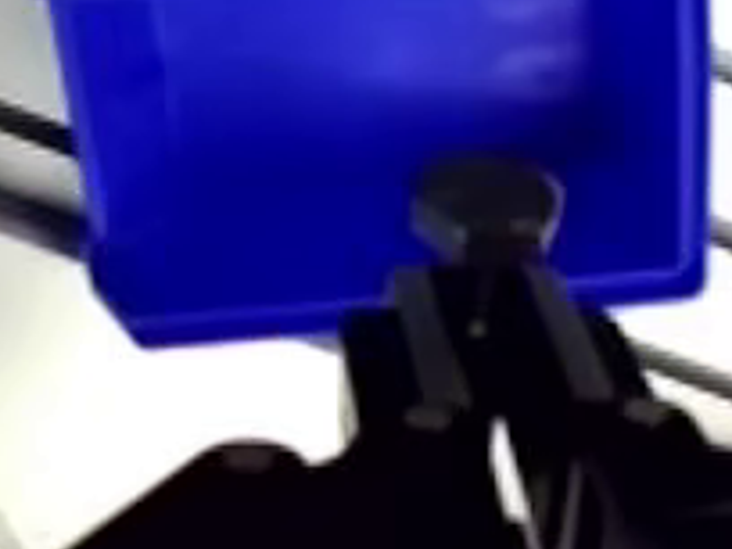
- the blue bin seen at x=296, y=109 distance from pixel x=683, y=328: 15.0 cm.
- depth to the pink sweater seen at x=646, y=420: Pink sweater not found.
